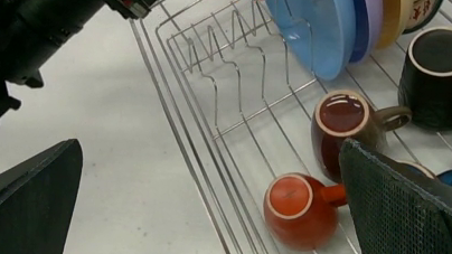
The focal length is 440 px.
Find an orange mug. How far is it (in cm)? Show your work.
Location: (300, 206)
Opposite edges: (292, 249), (311, 176)
Span in the image = √((311 - 292)² + (249 - 176)²) = 75 px
Real span ≈ 6.5 cm
Depth = focal length × real span / span in the image = 440 × 6.5 / 75 = 38.1 cm
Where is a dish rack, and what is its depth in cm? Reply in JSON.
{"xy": [238, 97], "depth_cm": 52.4}
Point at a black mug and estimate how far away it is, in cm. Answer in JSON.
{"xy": [440, 84], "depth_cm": 34.8}
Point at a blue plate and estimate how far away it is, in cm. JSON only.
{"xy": [310, 2], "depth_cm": 46.2}
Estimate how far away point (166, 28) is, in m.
0.63
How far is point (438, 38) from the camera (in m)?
0.36
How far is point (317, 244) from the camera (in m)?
0.37
